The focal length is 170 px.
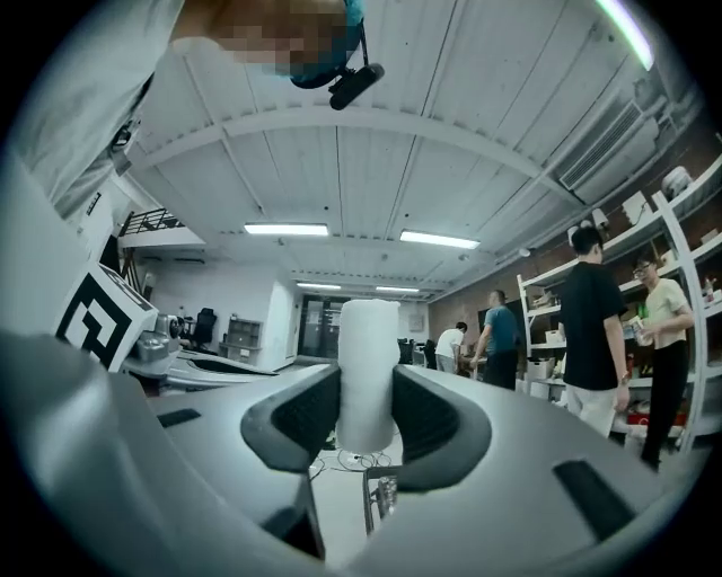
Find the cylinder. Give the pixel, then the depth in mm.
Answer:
(368, 372), 94 mm

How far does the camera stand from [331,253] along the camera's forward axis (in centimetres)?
360.9

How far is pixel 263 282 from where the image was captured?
3731 mm

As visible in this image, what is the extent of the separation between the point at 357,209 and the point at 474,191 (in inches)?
61.92

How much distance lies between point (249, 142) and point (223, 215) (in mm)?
1651

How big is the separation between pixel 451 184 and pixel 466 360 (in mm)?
3103

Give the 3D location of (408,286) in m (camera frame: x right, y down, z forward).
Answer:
(1.222, 0.129, 4.602)

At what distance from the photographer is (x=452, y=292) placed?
4552 mm

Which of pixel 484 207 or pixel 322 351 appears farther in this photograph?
pixel 322 351

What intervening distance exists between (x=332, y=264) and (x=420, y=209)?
2.584m

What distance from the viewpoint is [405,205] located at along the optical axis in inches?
85.26

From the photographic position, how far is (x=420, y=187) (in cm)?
184.0

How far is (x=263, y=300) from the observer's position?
362.1cm

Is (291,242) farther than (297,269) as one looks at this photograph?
No

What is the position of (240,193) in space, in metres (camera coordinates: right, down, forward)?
(-1.739, -1.249, 1.903)

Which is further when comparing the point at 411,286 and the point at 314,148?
the point at 411,286

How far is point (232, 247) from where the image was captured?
10.806ft

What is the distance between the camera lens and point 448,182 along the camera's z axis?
1699 millimetres
